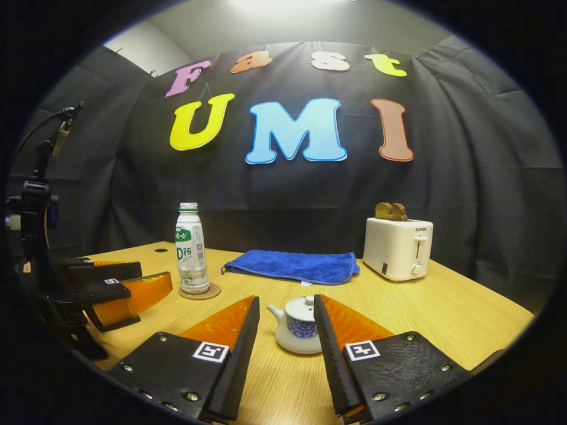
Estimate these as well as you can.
Prompt: I want to know how far the white toaster at column 397, row 248 is from pixel column 339, row 219. Use a full sentence.
Response: Pixel column 339, row 219 lies at a distance from the white toaster at column 397, row 248 of about 11.1 inches.

Prompt: Straight-line distance, pixel column 253, row 202 to the lid at column 304, row 306? Use a full sentence.
Response: The 3D distance between pixel column 253, row 202 and the lid at column 304, row 306 comes to 20.7 inches.

Prompt: Tell me the distance between the camera and the folded blue cloth at column 295, row 266. Use a full sentence.
Response: As far as I can tell, the folded blue cloth at column 295, row 266 is 18.3 inches from the camera.

Prompt: dist the folded blue cloth at column 295, row 266 to the teapot at column 297, row 328? Use a full sentence.
Response: The direct distance between the folded blue cloth at column 295, row 266 and the teapot at column 297, row 328 works out to 11.5 inches.

Prompt: What's the camera's distance to the lid at column 304, row 306? Use a full sentence.
Response: The estimated depth of the lid at column 304, row 306 from the camera is 7.6 inches.

Prompt: Now determine: pixel column 276, row 258 or the teapot at column 297, row 328, which is farther from the camera? Use a full sentence.
Response: Of pixel column 276, row 258 and the teapot at column 297, row 328, the more distant from the viewpoint is pixel column 276, row 258.

Prompt: Camera distance of the white toaster at column 397, row 248? Use a full sentence.
Response: The white toaster at column 397, row 248 has a depth from the camera of 14.7 inches.

